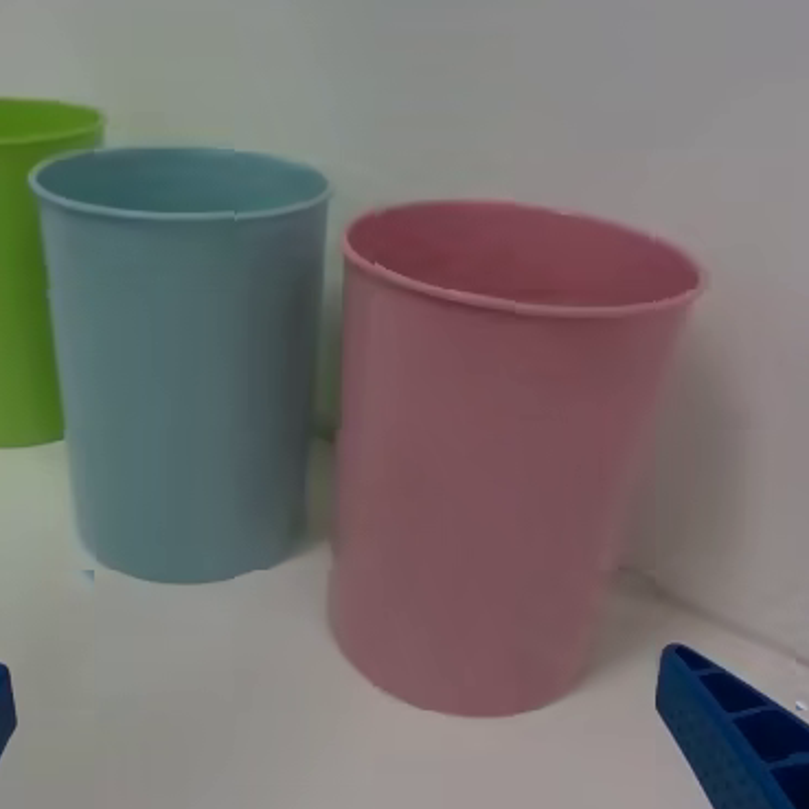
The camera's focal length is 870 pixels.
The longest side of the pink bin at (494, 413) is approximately 26.0 centimeters.
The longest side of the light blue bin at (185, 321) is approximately 25.9 centimeters.
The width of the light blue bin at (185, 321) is 13.9 centimeters.
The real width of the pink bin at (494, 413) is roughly 13.6 centimeters.
